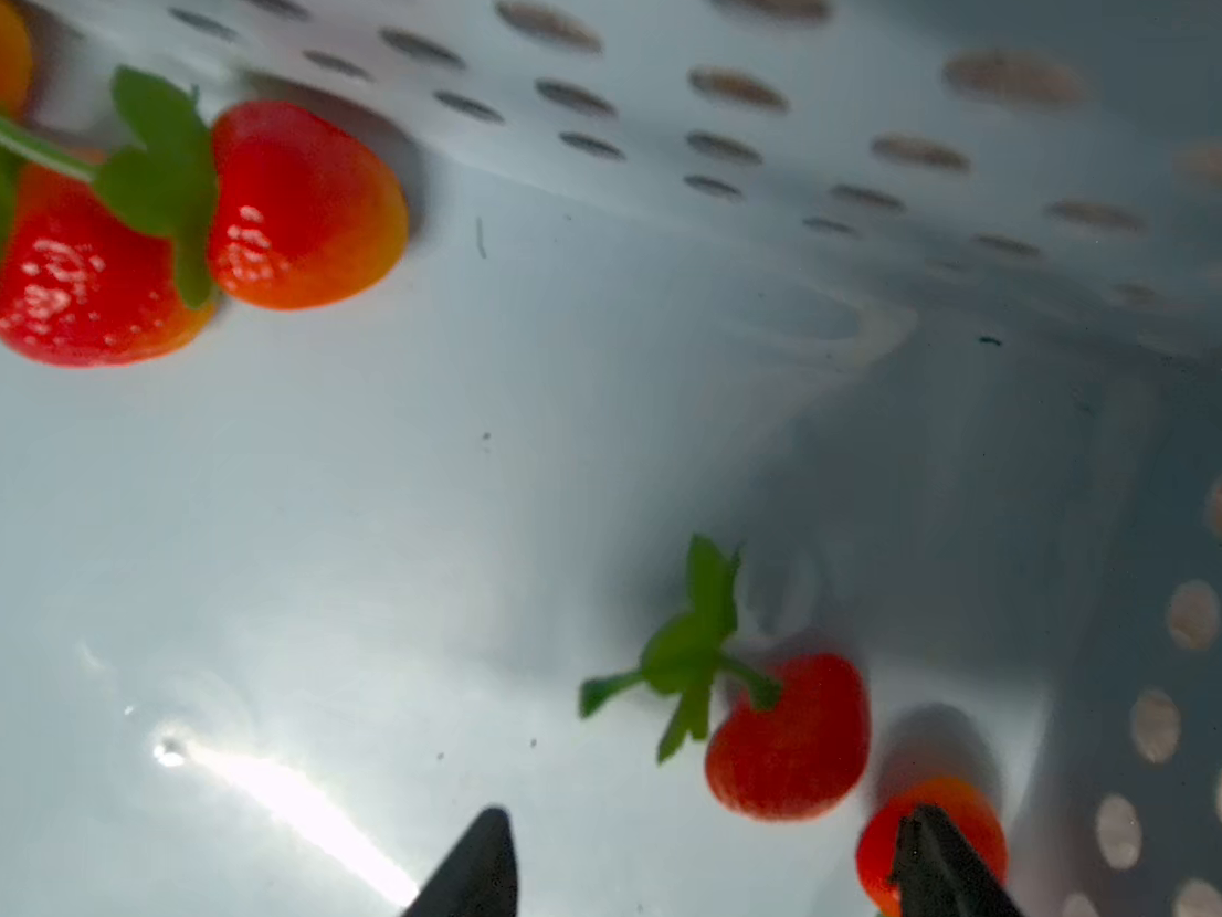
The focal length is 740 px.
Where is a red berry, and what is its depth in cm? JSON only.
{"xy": [81, 304], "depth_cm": 9.3}
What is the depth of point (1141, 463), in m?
0.118
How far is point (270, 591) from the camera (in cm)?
11.3
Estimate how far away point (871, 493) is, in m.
0.117
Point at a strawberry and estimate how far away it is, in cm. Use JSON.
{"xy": [788, 756], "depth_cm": 11.6}
